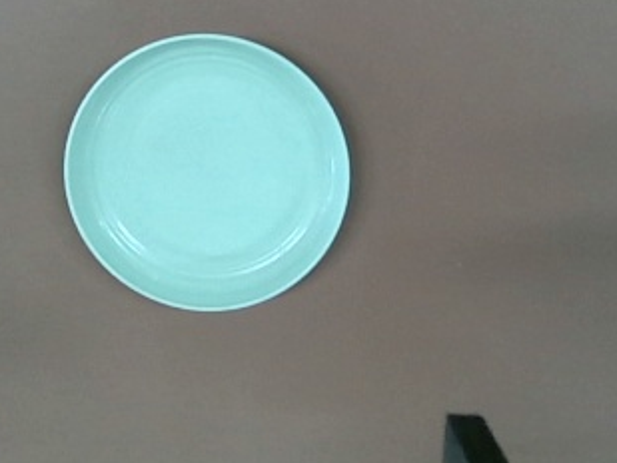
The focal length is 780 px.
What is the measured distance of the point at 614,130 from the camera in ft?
1.810

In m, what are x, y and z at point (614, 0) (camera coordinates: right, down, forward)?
(0.209, -0.159, 0.524)

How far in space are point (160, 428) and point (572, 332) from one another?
0.325 metres

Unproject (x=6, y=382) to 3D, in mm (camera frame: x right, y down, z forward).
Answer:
(-237, 118, 610)

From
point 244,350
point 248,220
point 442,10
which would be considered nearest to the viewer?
point 442,10

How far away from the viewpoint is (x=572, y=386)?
612 mm

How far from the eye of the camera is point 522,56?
53.5 centimetres

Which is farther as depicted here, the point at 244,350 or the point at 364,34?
the point at 244,350

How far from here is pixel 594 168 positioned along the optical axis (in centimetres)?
56.0

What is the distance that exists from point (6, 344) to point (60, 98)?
0.655ft

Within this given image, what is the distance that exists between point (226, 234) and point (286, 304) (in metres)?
0.071

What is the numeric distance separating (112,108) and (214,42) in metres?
0.088

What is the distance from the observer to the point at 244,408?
2.025 ft

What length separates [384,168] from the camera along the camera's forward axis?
558 mm

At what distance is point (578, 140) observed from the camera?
553 mm

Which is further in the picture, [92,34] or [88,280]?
[88,280]

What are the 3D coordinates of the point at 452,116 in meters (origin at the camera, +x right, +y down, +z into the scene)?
(0.101, -0.082, 0.547)

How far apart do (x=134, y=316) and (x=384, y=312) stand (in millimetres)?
189

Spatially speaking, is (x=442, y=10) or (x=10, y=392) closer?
(x=442, y=10)

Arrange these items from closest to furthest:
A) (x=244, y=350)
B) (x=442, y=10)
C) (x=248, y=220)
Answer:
(x=442, y=10)
(x=248, y=220)
(x=244, y=350)

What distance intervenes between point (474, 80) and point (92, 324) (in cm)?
33.7

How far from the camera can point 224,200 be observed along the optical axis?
1.839 feet

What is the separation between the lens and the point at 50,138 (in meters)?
0.550
